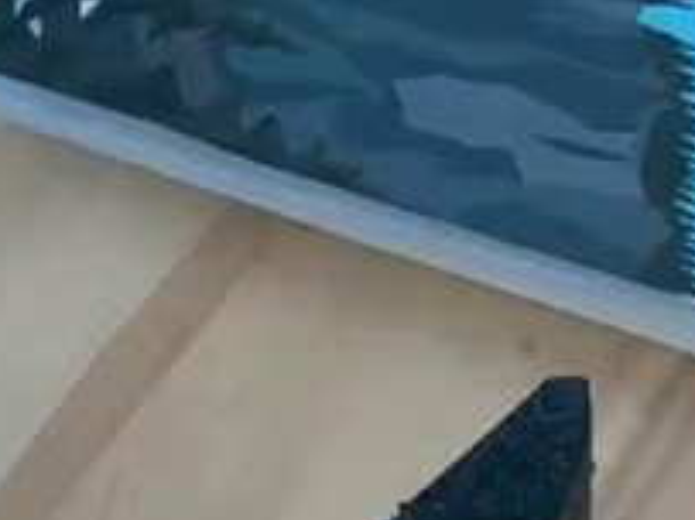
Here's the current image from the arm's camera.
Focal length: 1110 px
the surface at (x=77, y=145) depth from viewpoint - 26 centimetres
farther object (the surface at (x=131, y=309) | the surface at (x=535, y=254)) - The surface at (x=131, y=309)
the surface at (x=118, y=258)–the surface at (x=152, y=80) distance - 4 centimetres
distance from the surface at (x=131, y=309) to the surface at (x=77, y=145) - 4 centimetres
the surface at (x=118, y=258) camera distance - 26 centimetres
